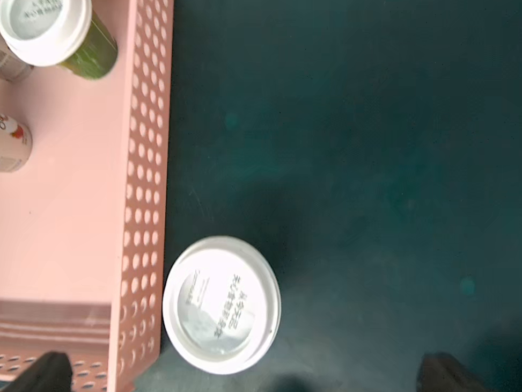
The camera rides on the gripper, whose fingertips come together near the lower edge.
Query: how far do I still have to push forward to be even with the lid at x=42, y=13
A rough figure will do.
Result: Roughly 244 mm
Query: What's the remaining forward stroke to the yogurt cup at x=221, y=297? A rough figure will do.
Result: Roughly 97 mm
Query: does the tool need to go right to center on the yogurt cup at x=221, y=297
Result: No
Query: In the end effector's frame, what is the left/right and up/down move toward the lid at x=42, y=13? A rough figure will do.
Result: Left 158 mm, then up 64 mm
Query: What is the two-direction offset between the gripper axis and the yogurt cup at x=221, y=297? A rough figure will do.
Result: Left 11 mm, then down 70 mm
